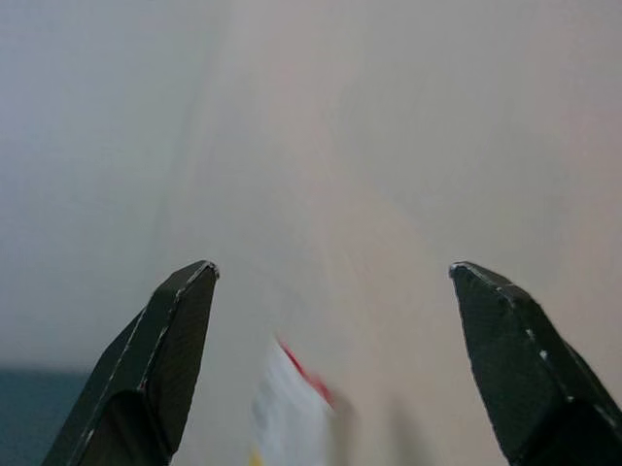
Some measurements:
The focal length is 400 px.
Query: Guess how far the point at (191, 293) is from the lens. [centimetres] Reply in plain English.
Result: I'd estimate 8.6 centimeters.
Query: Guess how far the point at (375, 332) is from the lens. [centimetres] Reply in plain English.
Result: I'd estimate 18.8 centimeters.
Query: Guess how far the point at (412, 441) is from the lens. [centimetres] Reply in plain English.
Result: I'd estimate 15.4 centimeters.
